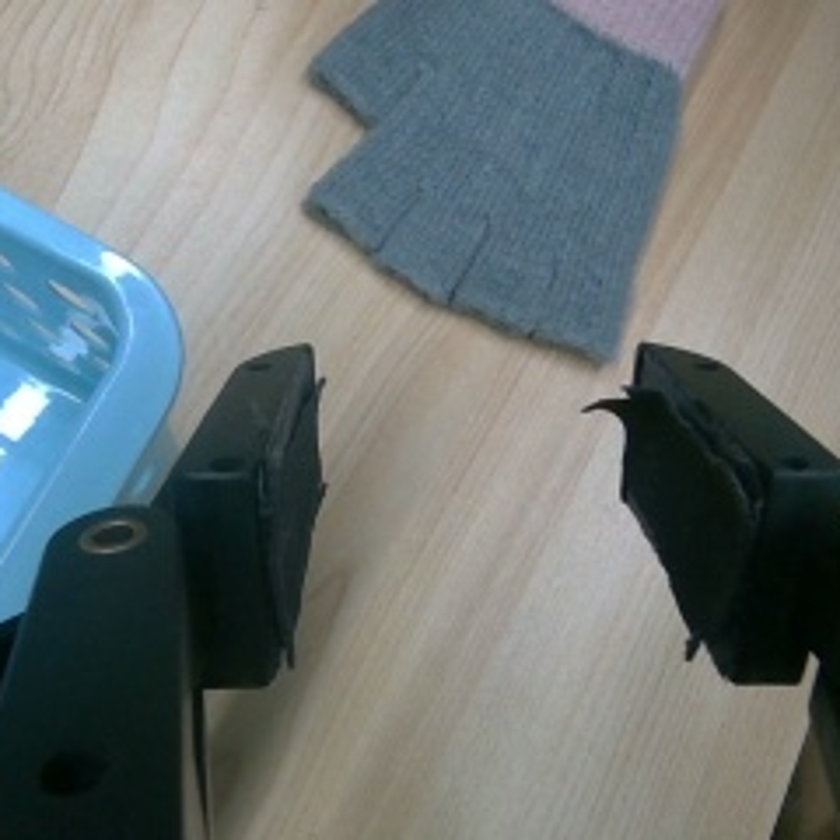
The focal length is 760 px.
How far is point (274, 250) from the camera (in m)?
0.209
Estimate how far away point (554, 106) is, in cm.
23.3
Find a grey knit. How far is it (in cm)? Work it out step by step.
Pixel: (491, 194)
Endpoints: (356, 102), (651, 211)
Apparent size = √((651 − 356)² + (211 − 102)²) = 314 px
Real size ≈ 9.4 cm
Depth = focal length × real size ÷ apparent size = 760 × 9.4 ÷ 314 = 22.8 cm
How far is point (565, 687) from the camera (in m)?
0.190
